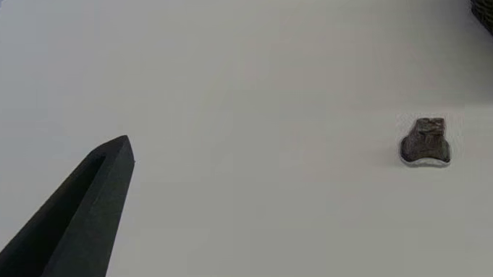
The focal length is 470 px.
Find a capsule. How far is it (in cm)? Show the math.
Location: (425, 140)
Endpoints: (424, 117), (424, 165)
Span in pixels = 165 − 117 = 48 px
Physical span ≈ 3.2 cm
Depth = focal length × physical span ÷ span in pixels = 470 × 3.2 ÷ 48 = 31.3 cm
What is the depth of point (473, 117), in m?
0.344
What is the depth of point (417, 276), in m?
0.249
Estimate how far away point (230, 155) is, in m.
0.329
